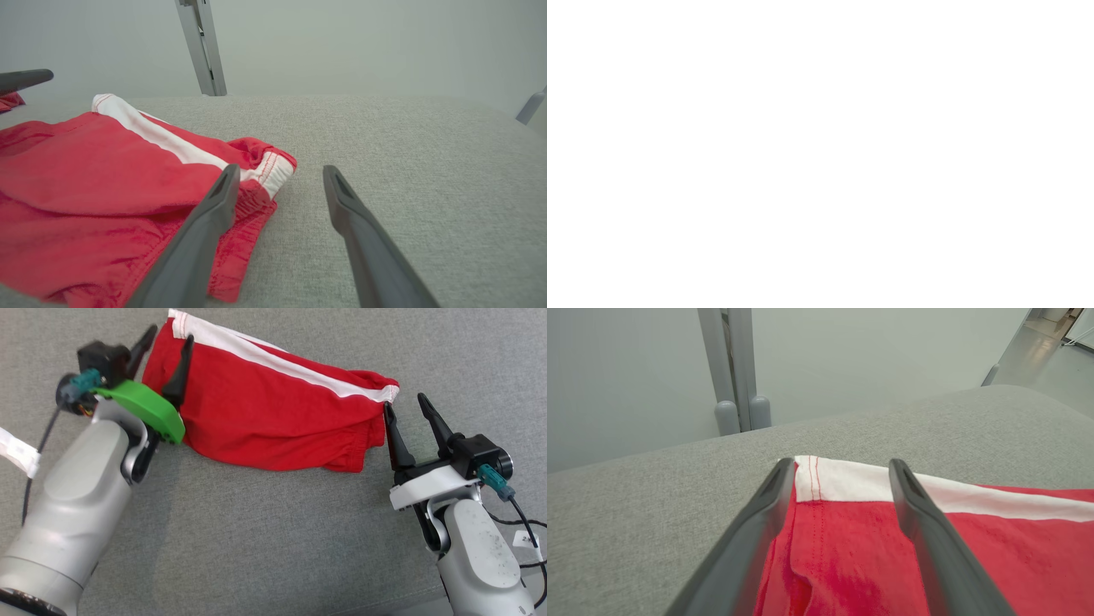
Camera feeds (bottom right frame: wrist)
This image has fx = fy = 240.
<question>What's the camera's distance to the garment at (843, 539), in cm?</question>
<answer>14 centimetres</answer>
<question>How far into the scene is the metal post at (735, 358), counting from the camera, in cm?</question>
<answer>43 centimetres</answer>
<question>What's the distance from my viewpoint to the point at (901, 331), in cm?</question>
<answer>55 centimetres</answer>
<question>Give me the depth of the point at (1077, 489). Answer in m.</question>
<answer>0.21 metres</answer>
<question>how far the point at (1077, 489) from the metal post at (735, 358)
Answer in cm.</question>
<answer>50 centimetres</answer>
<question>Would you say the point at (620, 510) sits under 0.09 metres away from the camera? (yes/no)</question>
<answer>no</answer>
